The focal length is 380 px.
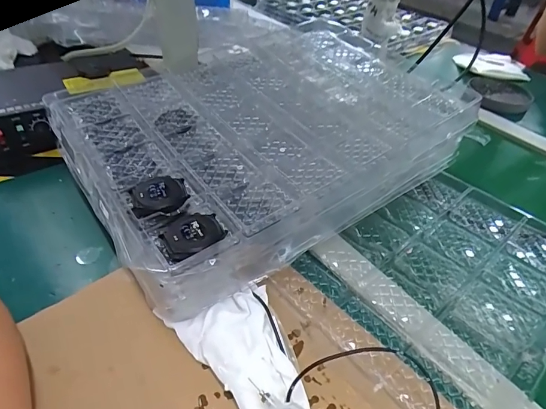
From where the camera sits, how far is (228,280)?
13.32 inches

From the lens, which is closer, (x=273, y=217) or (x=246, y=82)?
(x=273, y=217)

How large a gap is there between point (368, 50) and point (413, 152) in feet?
0.755

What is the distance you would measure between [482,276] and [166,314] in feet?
1.041

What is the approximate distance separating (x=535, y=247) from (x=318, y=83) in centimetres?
33.4

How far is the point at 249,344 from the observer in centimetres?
30.1

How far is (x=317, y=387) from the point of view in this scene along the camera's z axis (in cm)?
30.1

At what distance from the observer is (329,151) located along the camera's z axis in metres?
0.413

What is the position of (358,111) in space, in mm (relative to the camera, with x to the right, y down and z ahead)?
(108, -117, 476)

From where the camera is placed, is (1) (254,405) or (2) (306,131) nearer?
(1) (254,405)

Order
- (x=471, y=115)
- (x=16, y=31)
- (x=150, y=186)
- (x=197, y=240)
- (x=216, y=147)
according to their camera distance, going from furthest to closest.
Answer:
(x=16, y=31), (x=471, y=115), (x=216, y=147), (x=150, y=186), (x=197, y=240)

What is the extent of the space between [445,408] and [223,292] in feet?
0.654

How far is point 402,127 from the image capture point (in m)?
0.448

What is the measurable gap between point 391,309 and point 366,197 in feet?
0.380

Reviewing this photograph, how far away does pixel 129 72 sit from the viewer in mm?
542

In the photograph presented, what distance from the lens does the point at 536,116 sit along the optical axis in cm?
84.4

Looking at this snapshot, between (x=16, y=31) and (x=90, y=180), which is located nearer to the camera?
(x=90, y=180)

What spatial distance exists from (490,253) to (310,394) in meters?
0.264

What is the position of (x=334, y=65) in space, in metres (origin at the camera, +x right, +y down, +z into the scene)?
(0.090, -0.203, 0.553)

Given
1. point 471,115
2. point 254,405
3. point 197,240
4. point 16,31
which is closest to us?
point 254,405

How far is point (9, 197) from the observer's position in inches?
17.88

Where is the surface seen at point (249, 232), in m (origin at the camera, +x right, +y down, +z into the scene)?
(-0.020, 0.024, 0.324)

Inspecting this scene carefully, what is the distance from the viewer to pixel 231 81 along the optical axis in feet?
1.612
